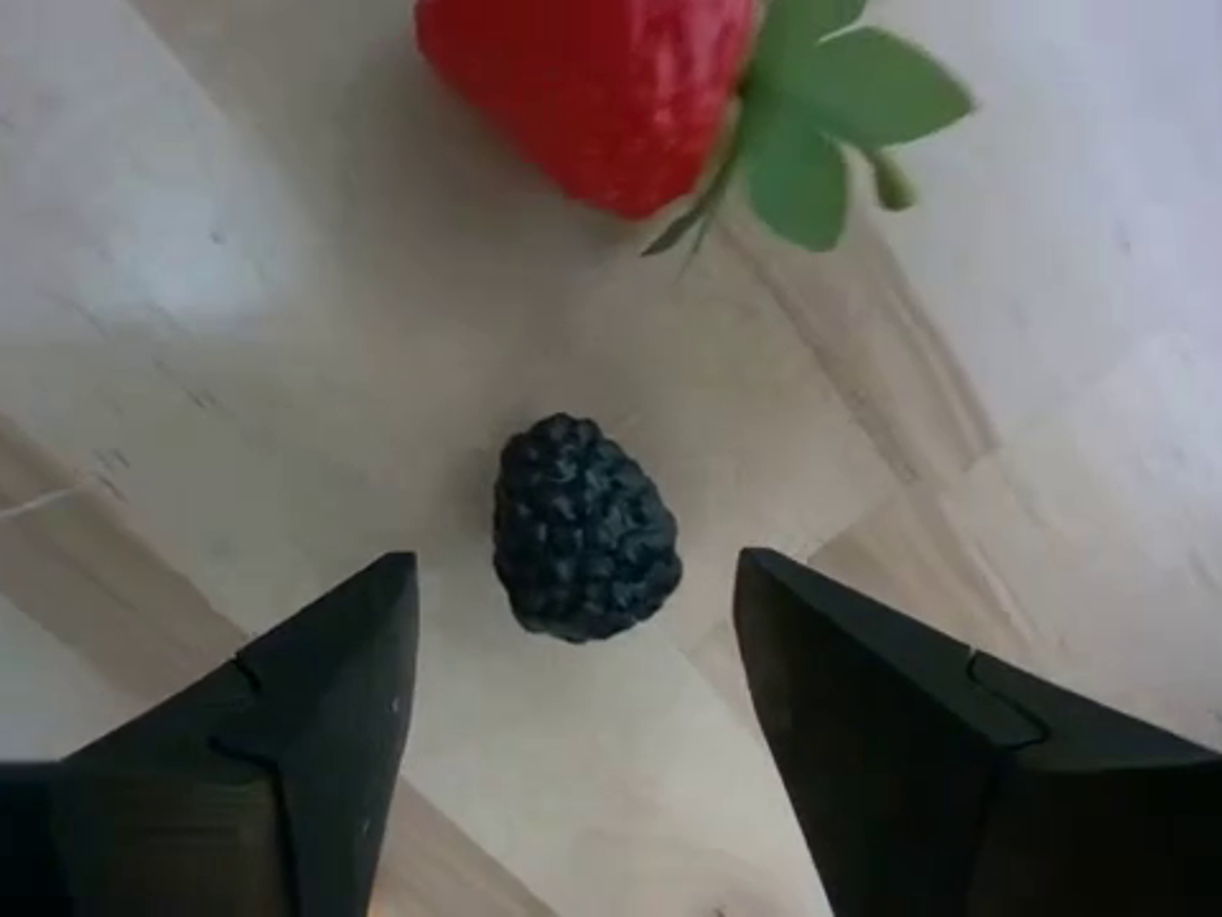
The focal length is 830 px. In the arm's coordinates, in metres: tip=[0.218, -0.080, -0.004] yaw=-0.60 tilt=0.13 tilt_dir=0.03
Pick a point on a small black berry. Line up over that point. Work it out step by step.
Small black berry: at (586, 533)
Going straight down, the gripper lands at: (597, 595)
Error right in the picture ≈ -0.003 m
Error up in the picture ≈ 0.013 m
Picture right, in the arm's axes = (cos(yaw), sin(yaw)) = (cos(-0.60), sin(-0.60)) = (0.825, -0.565)
Picture up, in the arm's axes = (-sin(yaw), cos(yaw)) = (0.565, 0.825)
Move = error right * picture right + error up * picture up = -0.003 * (0.825, -0.565) + 0.013 * (0.565, 0.825) = (0.005, 0.012) m
Goal = tip + move = (0.218, -0.080) + (0.005, 0.012) = (0.223, -0.068) m
Distance to move = sqrt(0.005^2 + 0.012^2) = 0.013 m
Lined up already (within 0.02 m)? 0.013 < 0.02, so yes
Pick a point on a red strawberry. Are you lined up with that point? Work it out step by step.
Red strawberry: at (599, 90)
Going straight down, the gripper lands at: (597, 595)
Error right in the picture ≈ -0.004 m
Error up in the picture ≈ 0.059 m
Picture right, in the arm's axes = (cos(yaw), sin(yaw)) = (cos(-0.60), sin(-0.60)) = (0.825, -0.565)
Picture up, in the arm's axes = (-sin(yaw), cos(yaw)) = (0.565, 0.825)
Move = error right * picture right + error up * picture up = -0.004 * (0.825, -0.565) + 0.059 * (0.565, 0.825) = (0.030, 0.051) m
Goal = tip + move = (0.218, -0.080) + (0.030, 0.051) = (0.248, -0.029) m
Distance to move = sqrt(0.030^2 + 0.051^2) = 0.059 m
Lined up (within 0.02 m)? 0.059 >= 0.02, so no
